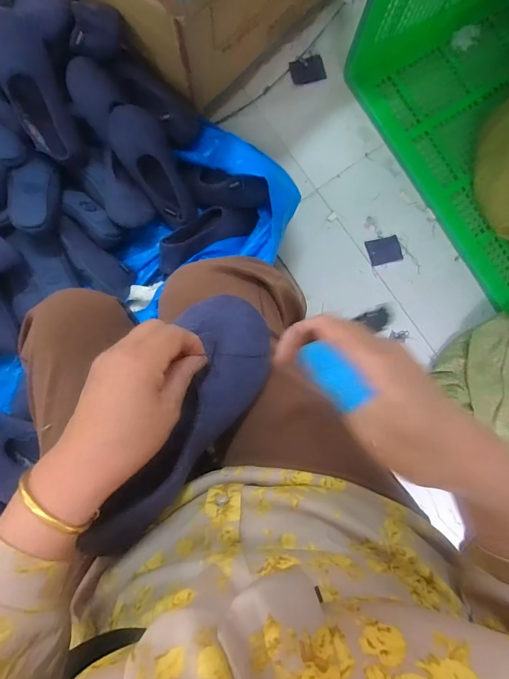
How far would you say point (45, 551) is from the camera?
214mm

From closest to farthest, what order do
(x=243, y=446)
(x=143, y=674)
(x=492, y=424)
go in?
1. (x=143, y=674)
2. (x=243, y=446)
3. (x=492, y=424)

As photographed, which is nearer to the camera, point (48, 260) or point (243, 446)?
point (243, 446)

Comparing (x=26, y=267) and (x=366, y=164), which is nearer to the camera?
(x=26, y=267)

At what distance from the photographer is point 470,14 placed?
33.99 inches

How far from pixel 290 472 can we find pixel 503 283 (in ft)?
2.77

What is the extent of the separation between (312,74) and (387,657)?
104.7 cm

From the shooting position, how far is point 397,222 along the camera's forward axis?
864 millimetres

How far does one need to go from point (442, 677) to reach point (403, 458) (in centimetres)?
9.6

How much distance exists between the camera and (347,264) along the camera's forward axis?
34.05 inches

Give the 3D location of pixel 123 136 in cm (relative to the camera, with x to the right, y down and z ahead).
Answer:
(-25.8, -39.9, 71.1)

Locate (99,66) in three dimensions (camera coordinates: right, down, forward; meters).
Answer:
(-0.291, -0.512, 0.678)

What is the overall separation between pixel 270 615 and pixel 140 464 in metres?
0.12

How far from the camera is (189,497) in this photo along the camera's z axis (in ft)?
1.06

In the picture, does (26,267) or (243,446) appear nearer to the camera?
(243,446)

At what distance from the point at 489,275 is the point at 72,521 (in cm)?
101.0

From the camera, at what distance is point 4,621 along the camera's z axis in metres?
0.20

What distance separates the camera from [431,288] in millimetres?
861

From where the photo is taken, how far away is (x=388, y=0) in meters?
0.72

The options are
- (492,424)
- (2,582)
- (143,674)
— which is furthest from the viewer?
(492,424)

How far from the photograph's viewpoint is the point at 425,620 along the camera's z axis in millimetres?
189

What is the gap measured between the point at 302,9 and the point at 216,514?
1.04 meters

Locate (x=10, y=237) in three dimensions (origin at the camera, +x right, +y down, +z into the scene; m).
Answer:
(-0.485, -0.202, 0.718)
